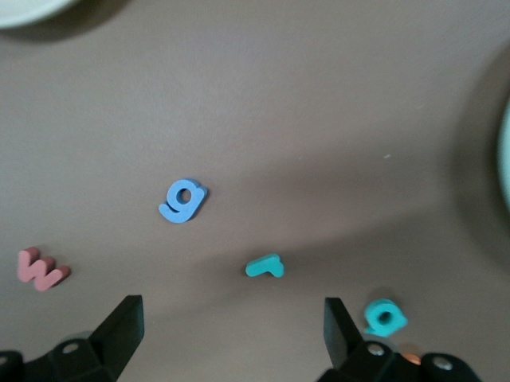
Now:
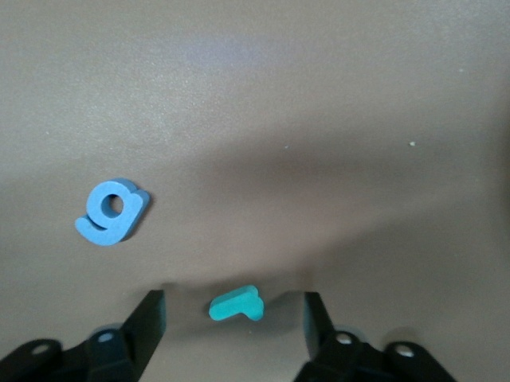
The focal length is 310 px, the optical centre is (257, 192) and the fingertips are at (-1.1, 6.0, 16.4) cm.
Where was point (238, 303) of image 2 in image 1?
[265, 264]
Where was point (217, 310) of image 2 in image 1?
[251, 269]
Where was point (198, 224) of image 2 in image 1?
[239, 210]
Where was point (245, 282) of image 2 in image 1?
[270, 250]
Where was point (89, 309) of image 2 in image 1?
[163, 269]
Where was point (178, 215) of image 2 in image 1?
[226, 203]
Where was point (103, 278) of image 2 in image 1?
[173, 247]
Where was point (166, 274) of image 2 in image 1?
[216, 244]
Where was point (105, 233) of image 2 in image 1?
[178, 214]
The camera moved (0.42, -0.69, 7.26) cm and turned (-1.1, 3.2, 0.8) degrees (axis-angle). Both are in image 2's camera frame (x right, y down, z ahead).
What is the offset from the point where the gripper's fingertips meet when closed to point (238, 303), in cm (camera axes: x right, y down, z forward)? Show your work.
Same point in image 1: (265, 264)
Lens distortion: small
Without the rotation = (265, 264) rotated by (1.1, -3.2, -0.8) degrees = (249, 258)
Disparity in y = 258 - 303 = -45 px
Pixels from centre = 258 - 192 = 66 px
Depth = (focal length × move down - pixels from centre × move ahead) / disparity = (310 × (-0.69) - 66 × 7.26) / (-45) = (-213.9 - 479.16) / (-45) = -693.06 / (-45) = 15.4 cm
Right of the camera = (x - centre x) × depth / focal length = (238 - 257) × 15.4 / 310 = -0.9 cm
Down from the camera = (y - centre y) × depth / focal length = (303 - 192) × 15.4 / 310 = 5.5 cm
From the fingertips = (right, down, depth) - fingertips = (-0.9, 5.5, 15.4) - (-1.1, 6.0, 16.4) = (0.2, -0.5, -1.0) cm
Between the fingers? yes
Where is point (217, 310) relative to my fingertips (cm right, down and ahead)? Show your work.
Same point in image 1: (251, 269)
Lens distortion: small
Without the rotation = (251, 269) rotated by (1.1, -3.2, -0.8) degrees = (235, 263)
Disparity in y = 263 - 310 = -47 px
Pixels from centre = 263 - 192 = 71 px
Depth = (focal length × move down - pixels from centre × move ahead) / disparity = (310 × (-0.69) - 71 × 7.26) / (-47) = (-213.9 - 515.46) / (-47) = -729.36 / (-47) = 15.5 cm
Right of the camera = (x - centre x) × depth / focal length = (217 - 257) × 15.5 / 310 = -2.0 cm
Down from the camera = (y - centre y) × depth / focal length = (310 - 192) × 15.5 / 310 = 5.9 cm
From the fingertips = (right, down, depth) - fingertips = (-2.0, 5.9, 15.5) - (-1.1, 6.0, 16.4) = (-0.9, -0.1, -0.9) cm
Between the fingers? yes
